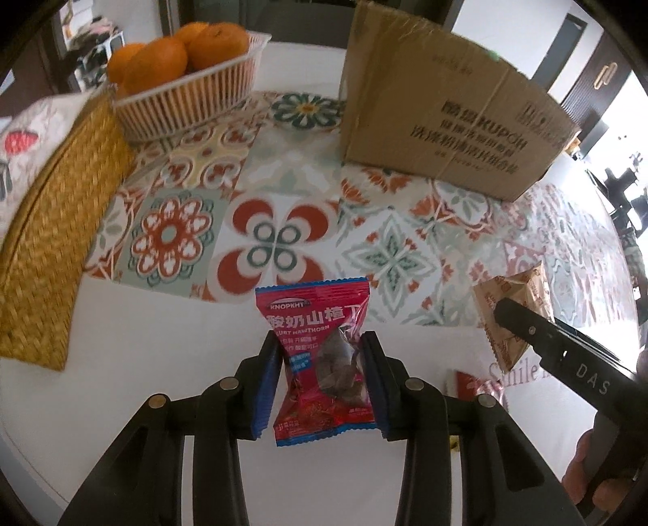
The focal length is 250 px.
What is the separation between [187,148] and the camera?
216 millimetres

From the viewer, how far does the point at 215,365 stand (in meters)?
0.15

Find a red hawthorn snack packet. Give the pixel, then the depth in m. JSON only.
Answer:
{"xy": [320, 356], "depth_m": 0.098}

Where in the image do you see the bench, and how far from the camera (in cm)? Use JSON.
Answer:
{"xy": [134, 356], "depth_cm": 13.9}

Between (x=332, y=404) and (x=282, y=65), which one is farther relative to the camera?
(x=282, y=65)

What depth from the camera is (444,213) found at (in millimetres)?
220

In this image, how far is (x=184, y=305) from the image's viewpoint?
160mm

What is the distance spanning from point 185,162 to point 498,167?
1.065ft

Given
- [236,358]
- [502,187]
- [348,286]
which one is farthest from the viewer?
[502,187]

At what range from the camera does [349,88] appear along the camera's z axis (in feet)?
0.60

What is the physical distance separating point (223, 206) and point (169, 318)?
0.333 ft

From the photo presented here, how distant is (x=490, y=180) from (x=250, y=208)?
0.25 meters

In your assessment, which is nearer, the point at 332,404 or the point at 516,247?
the point at 332,404

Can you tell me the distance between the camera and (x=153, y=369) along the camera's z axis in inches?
5.47

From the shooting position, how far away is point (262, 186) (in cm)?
20.5

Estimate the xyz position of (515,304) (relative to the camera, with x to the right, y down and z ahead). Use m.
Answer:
(0.124, 0.019, 0.123)

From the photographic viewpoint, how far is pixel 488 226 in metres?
0.23

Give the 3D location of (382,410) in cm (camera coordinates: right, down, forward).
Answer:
(1.9, 4.3, 7.0)

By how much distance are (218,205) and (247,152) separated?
70 mm
